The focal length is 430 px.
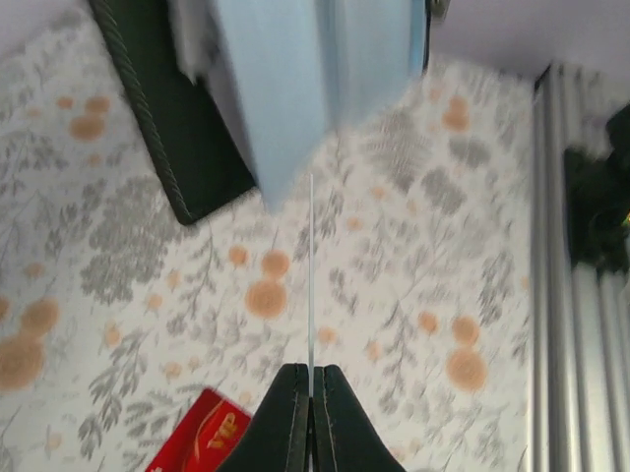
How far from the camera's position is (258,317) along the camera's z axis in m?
0.405

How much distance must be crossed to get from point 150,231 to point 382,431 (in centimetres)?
29.5

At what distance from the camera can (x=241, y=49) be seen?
0.340 ft

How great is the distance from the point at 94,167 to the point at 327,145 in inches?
10.85

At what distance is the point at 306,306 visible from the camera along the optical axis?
418 millimetres

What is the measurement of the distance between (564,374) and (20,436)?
1.593ft

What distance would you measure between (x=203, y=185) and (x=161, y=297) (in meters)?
0.305

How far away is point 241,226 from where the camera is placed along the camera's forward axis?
45.8 cm

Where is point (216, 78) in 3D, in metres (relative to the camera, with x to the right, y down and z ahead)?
(-0.026, -0.041, 0.109)

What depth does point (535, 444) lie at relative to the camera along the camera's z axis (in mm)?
381

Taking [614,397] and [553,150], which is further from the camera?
[553,150]

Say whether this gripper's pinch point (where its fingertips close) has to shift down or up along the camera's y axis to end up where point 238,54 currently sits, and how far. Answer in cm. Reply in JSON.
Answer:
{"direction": "up", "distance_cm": 7.8}

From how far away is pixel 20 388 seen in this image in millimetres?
338

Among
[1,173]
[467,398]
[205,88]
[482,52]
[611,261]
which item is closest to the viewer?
[205,88]

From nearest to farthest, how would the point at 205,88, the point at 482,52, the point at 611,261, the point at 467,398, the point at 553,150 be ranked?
the point at 205,88, the point at 467,398, the point at 611,261, the point at 553,150, the point at 482,52

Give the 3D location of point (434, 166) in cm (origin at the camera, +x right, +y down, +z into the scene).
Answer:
(15.4, -9.0, 55.4)

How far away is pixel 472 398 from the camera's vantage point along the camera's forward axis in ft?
1.295

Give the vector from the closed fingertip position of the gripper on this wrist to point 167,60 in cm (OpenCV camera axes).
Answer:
(-3.8, -8.1, 1.6)

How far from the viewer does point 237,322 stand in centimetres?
39.9

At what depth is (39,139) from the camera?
478mm

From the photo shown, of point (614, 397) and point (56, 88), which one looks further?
point (56, 88)

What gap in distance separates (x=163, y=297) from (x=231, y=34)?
342 millimetres

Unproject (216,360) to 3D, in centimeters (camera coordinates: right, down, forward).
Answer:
(-8.8, 11.1, 37.6)

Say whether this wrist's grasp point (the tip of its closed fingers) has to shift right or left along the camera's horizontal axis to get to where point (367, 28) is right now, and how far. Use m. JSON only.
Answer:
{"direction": "right", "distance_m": 0.020}

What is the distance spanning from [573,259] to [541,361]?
0.477 ft

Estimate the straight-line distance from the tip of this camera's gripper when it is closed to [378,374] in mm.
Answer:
318

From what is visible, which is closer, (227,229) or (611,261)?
(227,229)
